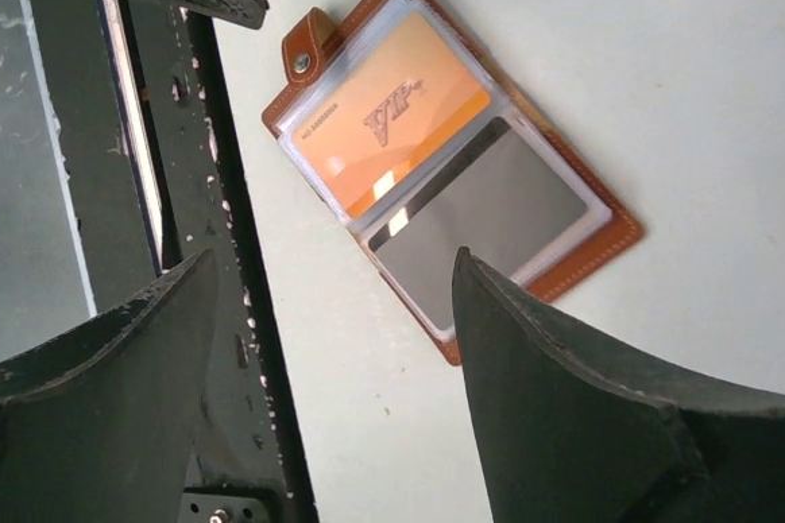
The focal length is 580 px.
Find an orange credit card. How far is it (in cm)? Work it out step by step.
Pixel: (408, 99)
Edges: (318, 174), (454, 55)
Apparent span = √((454 - 318)² + (174 - 55)²) = 181 px
Real span ≈ 8.4 cm
Depth = focal length × real span / apparent span = 580 × 8.4 / 181 = 26.9 cm
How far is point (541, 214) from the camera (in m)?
0.24
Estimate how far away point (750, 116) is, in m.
0.21
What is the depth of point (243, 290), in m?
0.32
